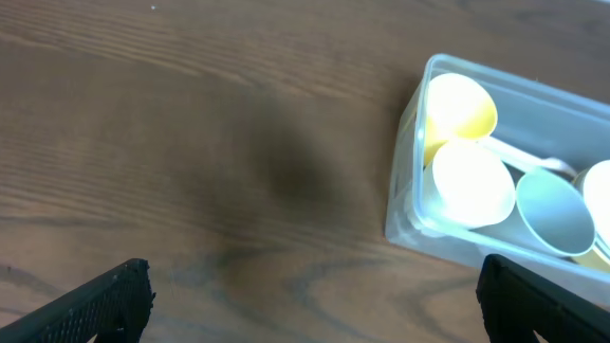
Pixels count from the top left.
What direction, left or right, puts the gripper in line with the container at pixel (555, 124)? right
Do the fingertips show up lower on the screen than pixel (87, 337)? no
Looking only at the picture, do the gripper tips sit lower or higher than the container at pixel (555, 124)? lower
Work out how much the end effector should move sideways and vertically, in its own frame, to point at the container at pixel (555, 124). right by 11 inches, then down by 3 inches
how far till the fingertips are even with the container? 11 inches
